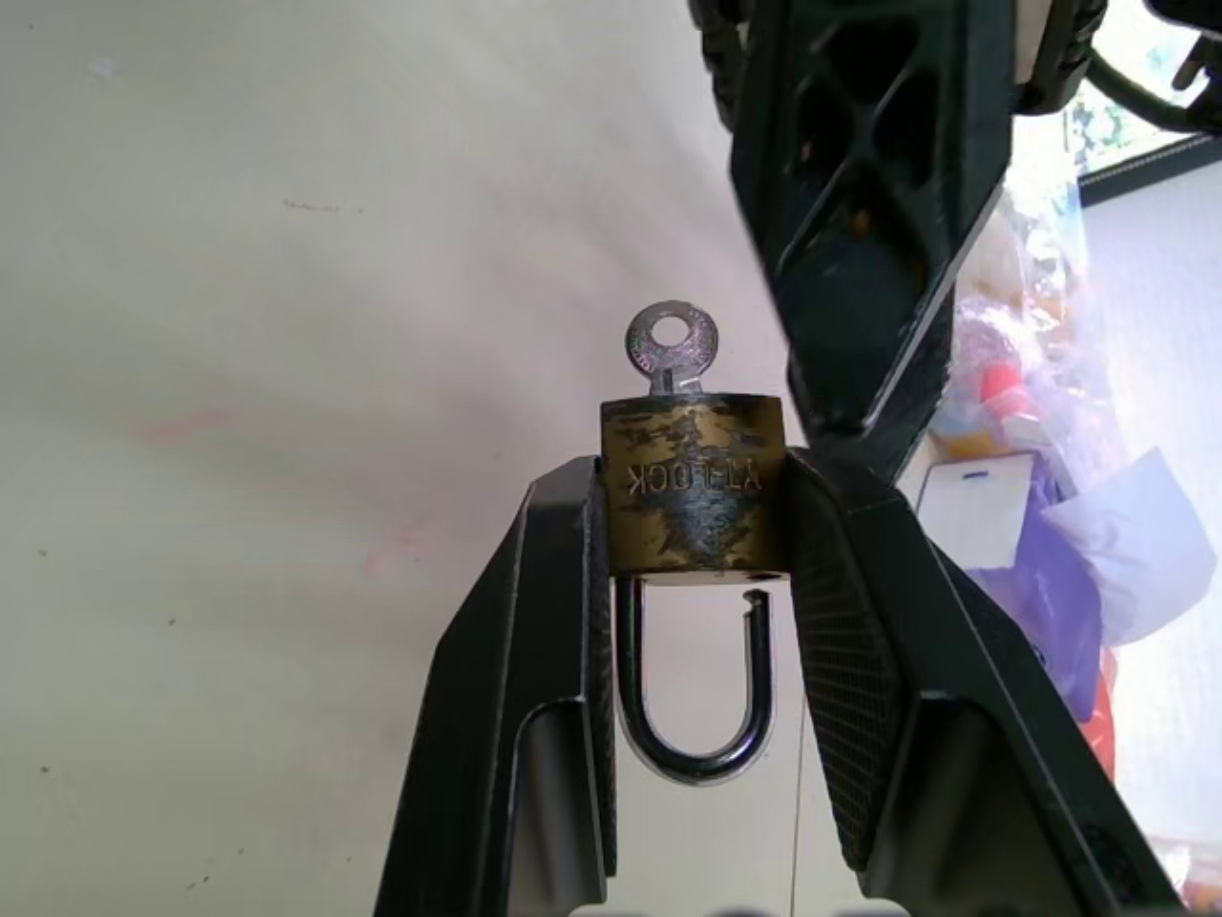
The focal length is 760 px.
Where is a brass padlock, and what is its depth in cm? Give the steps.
Pixel: (694, 459)
Edges: (693, 306), (693, 581)
Size in the image = 581 - 306 = 275 px
Actual size ≈ 3.5 cm
Depth = focal length · actual size / size in the image = 760 · 3.5 / 275 = 9.7 cm
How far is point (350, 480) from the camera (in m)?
0.170
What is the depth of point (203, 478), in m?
0.147
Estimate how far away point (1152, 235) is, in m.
0.762
